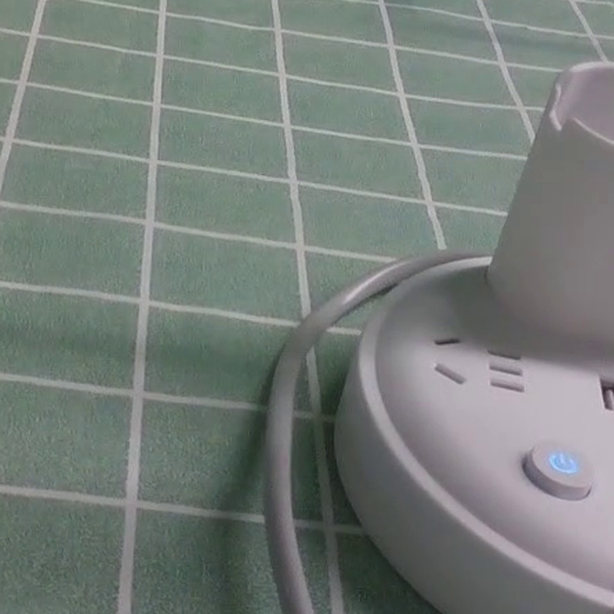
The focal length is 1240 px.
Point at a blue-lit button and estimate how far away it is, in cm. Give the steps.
Location: (555, 465)
Edge pixels: (529, 455), (592, 486)
Apparent span = sqrt((592 - 529)^2 + (486 - 455)^2) = 70 px
True span ≈ 1.5 cm
Depth = focal length * true span / apparent span = 1240 * 1.5 / 70 = 26.6 cm
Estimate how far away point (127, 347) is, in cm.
35.5
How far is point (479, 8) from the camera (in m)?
0.598
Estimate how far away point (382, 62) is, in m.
0.538
